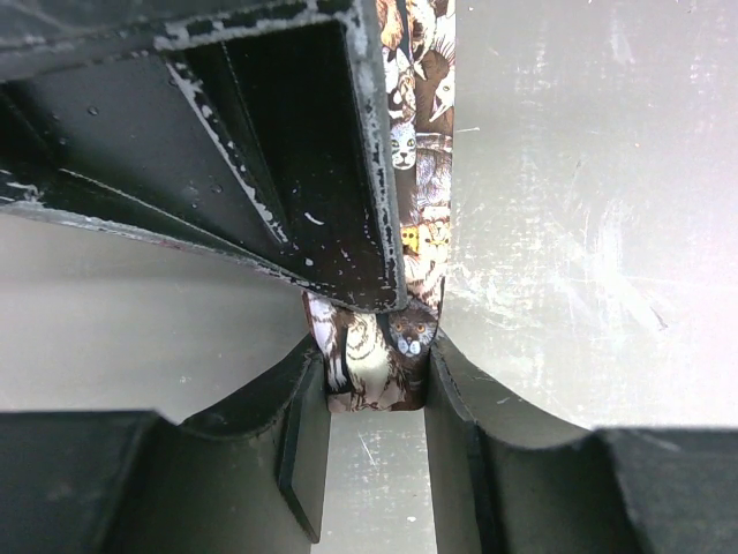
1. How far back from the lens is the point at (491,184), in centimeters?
14.3 cm
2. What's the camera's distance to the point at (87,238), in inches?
5.7 in
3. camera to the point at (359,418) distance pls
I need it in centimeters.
15.6 cm
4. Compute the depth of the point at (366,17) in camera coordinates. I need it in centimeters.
4.7 cm
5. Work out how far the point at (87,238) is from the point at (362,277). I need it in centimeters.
10.3 cm
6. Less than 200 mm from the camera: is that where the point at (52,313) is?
yes
